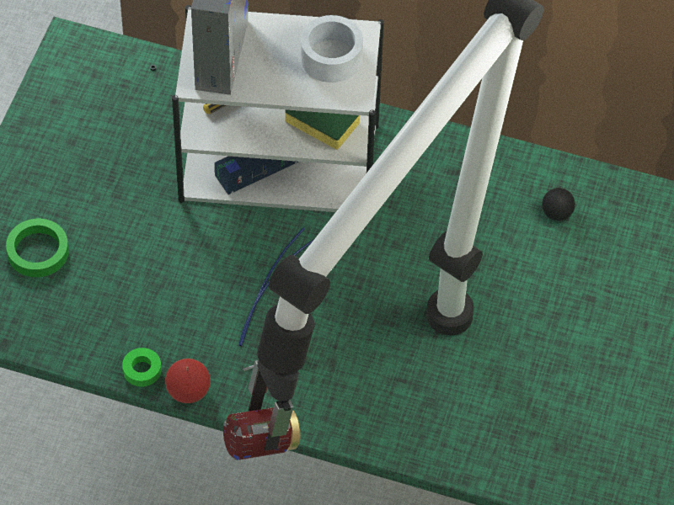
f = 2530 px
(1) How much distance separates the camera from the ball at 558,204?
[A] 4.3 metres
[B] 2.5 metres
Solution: [A] 4.3 metres
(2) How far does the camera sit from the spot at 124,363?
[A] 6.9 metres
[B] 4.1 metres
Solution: [B] 4.1 metres
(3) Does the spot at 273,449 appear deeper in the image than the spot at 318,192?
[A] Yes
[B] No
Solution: [B] No
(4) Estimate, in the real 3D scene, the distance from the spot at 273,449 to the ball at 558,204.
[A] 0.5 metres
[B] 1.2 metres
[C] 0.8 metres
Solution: [C] 0.8 metres
